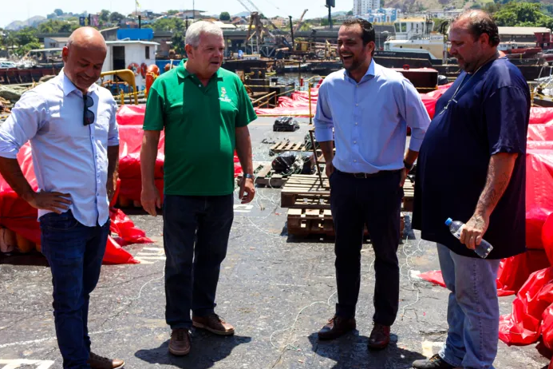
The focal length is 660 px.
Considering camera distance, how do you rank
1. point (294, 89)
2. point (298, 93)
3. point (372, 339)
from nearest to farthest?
point (372, 339) → point (298, 93) → point (294, 89)

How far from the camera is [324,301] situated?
492 centimetres

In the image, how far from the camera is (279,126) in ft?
48.7

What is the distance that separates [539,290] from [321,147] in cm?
171

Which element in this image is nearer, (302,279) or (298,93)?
(302,279)

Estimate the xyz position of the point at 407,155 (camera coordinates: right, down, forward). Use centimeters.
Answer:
(86, -19, 425)

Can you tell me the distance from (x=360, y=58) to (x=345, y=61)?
91 mm

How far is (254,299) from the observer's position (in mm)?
4978

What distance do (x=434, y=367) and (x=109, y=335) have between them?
2098mm

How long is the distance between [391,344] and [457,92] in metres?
1.70

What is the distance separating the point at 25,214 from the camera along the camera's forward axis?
235 inches

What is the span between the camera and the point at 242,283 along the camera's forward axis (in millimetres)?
5357

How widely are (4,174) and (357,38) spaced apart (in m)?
2.10

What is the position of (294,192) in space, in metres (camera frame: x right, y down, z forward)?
(0.20, 0.09, 6.98)

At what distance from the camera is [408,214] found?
7.55 metres

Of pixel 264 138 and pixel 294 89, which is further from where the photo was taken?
pixel 294 89

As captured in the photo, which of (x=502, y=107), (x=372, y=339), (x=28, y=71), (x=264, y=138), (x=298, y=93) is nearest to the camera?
(x=502, y=107)

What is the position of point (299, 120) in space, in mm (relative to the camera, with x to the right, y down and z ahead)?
(626, -1720, 17609)

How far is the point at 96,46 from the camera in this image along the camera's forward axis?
3474 millimetres

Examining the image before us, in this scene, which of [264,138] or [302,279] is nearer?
[302,279]

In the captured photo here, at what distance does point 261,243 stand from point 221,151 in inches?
103

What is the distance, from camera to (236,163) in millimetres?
9845

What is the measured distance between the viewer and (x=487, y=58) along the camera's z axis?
3.23 metres
